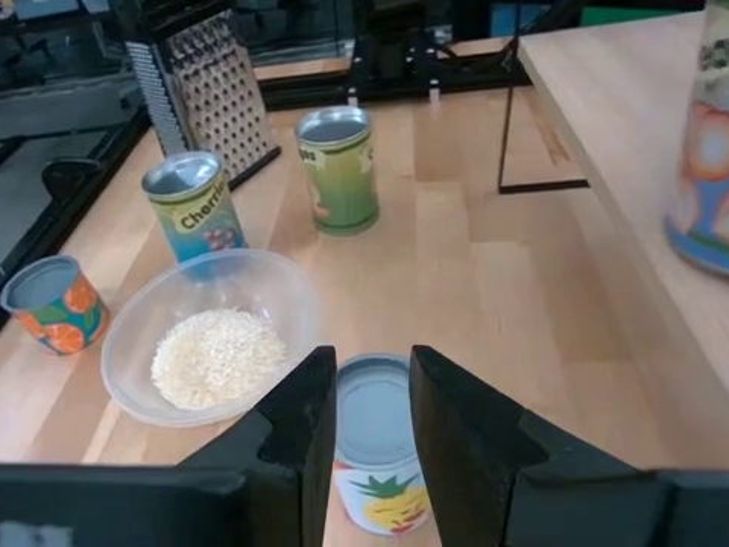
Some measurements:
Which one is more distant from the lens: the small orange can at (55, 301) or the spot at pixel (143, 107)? spot at pixel (143, 107)
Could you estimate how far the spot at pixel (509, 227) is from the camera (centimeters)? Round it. 46
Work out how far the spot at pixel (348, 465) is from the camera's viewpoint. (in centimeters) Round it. 23
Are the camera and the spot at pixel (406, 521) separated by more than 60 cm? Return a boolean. false
